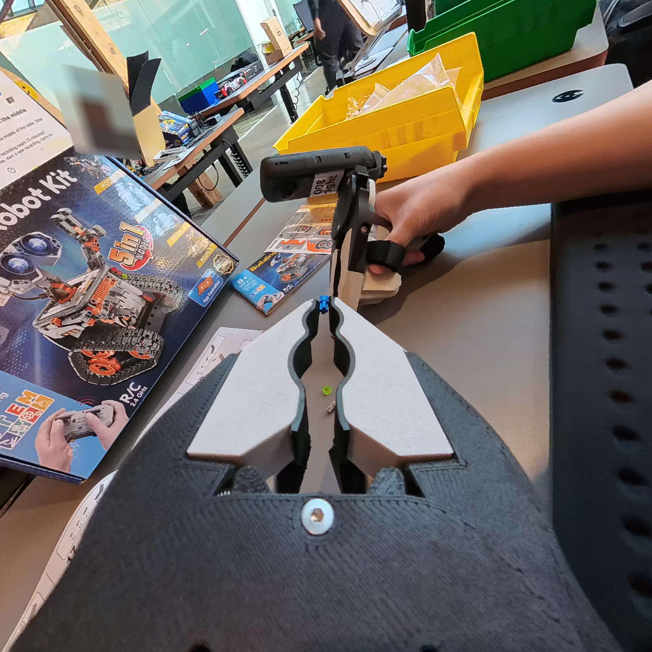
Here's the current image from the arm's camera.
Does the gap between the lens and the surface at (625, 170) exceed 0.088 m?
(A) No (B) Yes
B
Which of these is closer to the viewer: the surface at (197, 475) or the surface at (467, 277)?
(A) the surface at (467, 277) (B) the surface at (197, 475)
B
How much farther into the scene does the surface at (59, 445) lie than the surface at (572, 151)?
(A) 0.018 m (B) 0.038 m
B
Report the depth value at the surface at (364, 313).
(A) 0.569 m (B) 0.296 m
B
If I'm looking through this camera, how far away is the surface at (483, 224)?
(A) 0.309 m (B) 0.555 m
A
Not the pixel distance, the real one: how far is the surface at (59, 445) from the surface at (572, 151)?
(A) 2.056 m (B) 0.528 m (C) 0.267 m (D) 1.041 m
B
